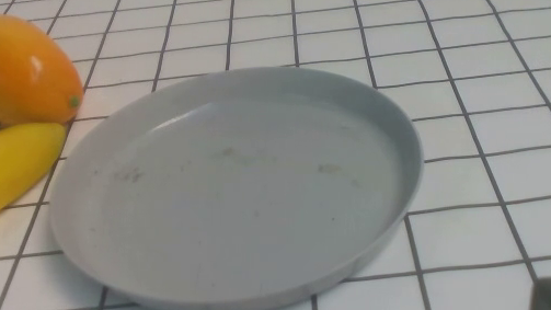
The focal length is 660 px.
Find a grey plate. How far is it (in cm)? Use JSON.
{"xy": [237, 186], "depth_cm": 35.8}
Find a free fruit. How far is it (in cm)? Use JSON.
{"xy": [23, 65], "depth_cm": 38.4}
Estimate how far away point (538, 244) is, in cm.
31.4
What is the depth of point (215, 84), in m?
0.416
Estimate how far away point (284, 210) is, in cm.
34.1
